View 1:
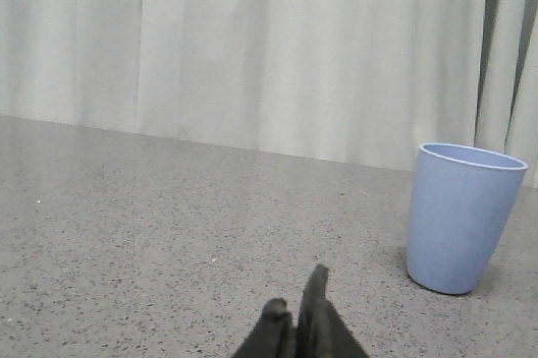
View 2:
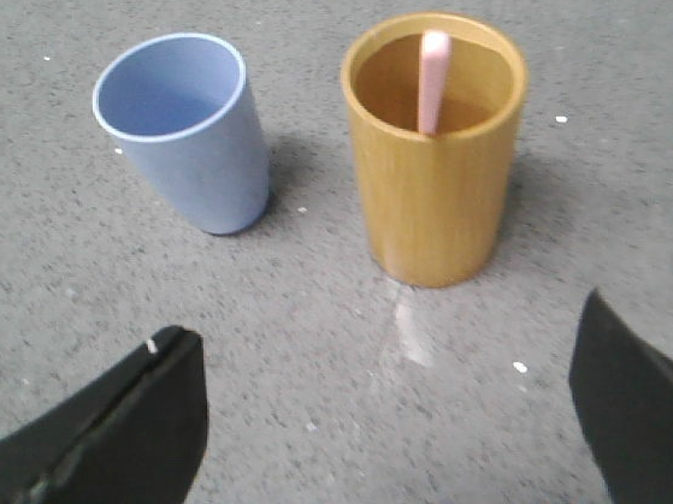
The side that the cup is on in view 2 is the left.
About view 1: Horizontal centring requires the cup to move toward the left.
